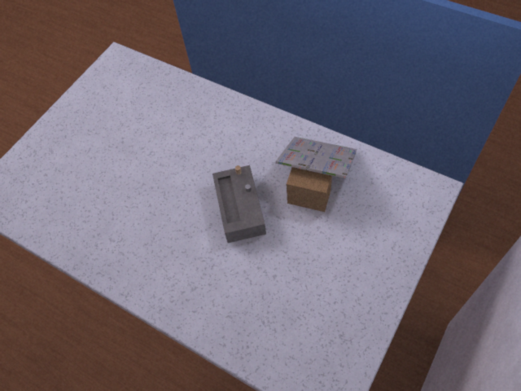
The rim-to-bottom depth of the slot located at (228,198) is 0.008m.
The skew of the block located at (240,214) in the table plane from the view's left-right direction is 78°.
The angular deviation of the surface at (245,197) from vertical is 90°.
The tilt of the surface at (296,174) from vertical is 90°.
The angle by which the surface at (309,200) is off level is 90°.
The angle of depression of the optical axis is 59°.
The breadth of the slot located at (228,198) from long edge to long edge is 0.026m.
